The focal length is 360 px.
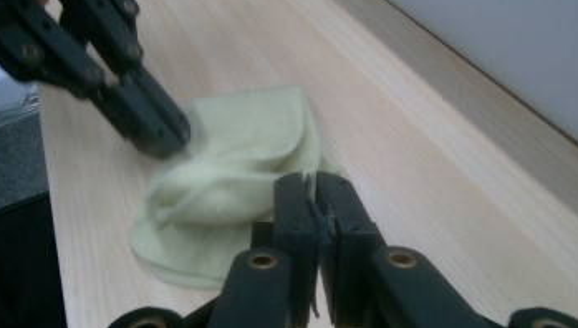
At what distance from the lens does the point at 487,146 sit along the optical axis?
0.186 meters

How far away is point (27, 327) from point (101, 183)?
0.369ft

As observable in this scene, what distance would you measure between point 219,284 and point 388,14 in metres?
0.216

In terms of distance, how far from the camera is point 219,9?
0.915 ft

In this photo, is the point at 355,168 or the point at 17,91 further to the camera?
the point at 17,91

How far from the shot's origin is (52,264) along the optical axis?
24.1 centimetres

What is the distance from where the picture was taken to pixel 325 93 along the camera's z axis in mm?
217

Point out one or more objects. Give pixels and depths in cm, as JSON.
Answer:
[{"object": "cloth", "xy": [249, 159], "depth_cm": 15.6}]

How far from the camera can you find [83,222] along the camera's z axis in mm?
174

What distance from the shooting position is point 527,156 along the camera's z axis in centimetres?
18.1

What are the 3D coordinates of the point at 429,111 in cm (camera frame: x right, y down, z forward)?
(7.8, -2.9, 20.3)

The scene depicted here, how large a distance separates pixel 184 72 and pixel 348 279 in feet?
0.671

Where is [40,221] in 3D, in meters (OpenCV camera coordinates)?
(-0.197, 0.045, 0.274)

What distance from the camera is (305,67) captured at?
0.763ft

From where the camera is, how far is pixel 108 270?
0.520ft

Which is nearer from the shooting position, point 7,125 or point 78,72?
point 78,72

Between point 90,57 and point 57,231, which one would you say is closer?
point 90,57

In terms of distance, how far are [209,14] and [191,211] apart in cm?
18.7
